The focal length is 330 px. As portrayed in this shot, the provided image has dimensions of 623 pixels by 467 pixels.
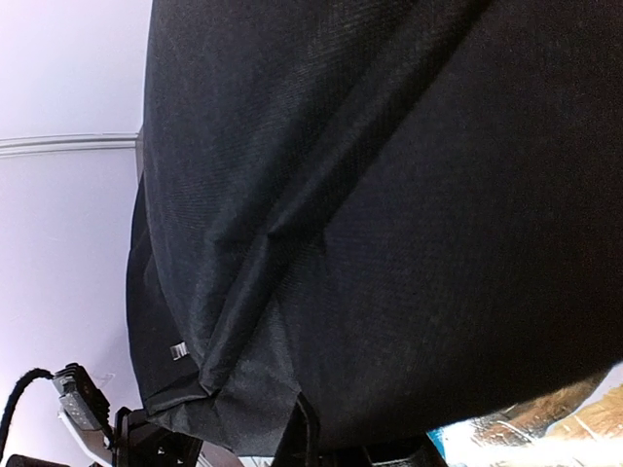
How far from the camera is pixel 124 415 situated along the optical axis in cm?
23.7

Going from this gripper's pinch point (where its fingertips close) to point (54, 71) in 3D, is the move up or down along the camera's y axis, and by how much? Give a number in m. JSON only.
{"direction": "up", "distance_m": 0.308}

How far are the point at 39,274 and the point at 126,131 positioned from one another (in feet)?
1.20

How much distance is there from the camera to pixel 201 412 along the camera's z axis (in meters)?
0.17

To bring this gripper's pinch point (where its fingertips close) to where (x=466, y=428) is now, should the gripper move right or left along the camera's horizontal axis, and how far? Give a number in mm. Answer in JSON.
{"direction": "right", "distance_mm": 75}

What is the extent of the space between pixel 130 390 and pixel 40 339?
21.8cm

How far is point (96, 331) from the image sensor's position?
0.55 m

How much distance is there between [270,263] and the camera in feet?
0.45

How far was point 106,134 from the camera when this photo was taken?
0.62 meters

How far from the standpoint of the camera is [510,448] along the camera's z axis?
0.376ft

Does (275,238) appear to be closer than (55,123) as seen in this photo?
Yes

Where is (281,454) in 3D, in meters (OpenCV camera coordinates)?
(-0.008, 0.050, 0.062)

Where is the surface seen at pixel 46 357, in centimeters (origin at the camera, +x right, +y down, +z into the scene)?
(-53.6, 24.9, 46.7)

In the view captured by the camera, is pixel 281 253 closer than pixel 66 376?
Yes

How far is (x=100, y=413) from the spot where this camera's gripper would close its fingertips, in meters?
0.22

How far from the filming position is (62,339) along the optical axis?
50.0 cm

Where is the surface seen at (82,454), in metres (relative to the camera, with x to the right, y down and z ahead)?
(-0.490, 0.467, 0.456)

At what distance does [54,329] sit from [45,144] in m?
0.39

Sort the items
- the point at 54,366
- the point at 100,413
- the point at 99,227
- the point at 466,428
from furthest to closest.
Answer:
the point at 99,227 > the point at 54,366 > the point at 100,413 > the point at 466,428

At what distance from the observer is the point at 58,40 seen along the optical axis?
0.31 metres

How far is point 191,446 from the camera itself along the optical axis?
23.0 cm

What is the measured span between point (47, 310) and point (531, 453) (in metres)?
0.75

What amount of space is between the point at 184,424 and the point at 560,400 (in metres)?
0.21

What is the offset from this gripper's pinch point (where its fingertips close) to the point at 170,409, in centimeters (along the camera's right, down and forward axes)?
(-9.7, 6.1, 8.8)

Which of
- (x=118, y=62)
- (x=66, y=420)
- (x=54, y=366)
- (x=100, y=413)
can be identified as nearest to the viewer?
(x=66, y=420)

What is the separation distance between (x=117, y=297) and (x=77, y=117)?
38.1 centimetres

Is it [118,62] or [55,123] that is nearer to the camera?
[118,62]
